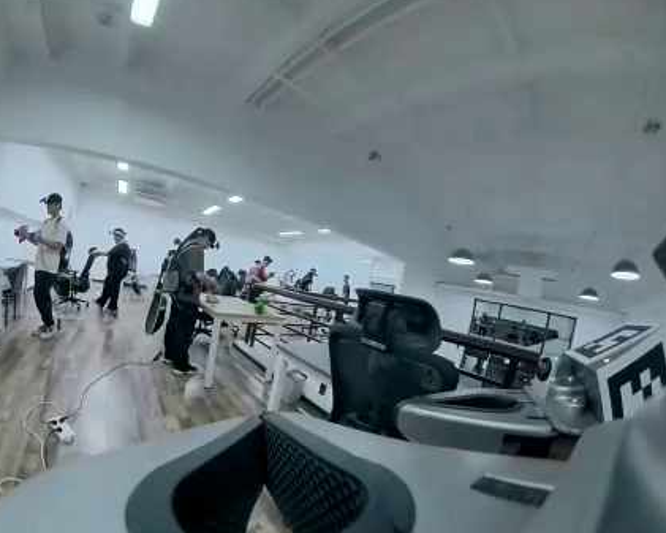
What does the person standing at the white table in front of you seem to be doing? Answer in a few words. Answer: Working with their hands at the table
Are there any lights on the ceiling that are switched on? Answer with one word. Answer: Yes
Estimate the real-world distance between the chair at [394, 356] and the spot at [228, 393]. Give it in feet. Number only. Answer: 5.8
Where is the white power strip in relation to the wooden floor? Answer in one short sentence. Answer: The white power strip is on the wooden floor.
